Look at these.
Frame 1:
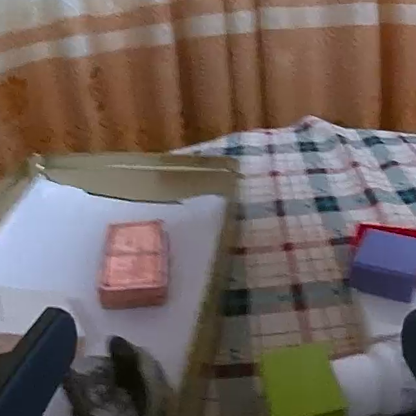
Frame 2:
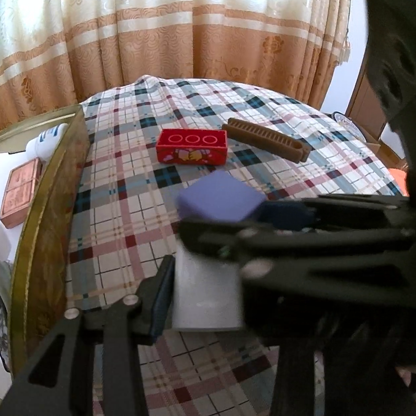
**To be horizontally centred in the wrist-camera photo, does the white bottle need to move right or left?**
right

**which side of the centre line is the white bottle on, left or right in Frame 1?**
right

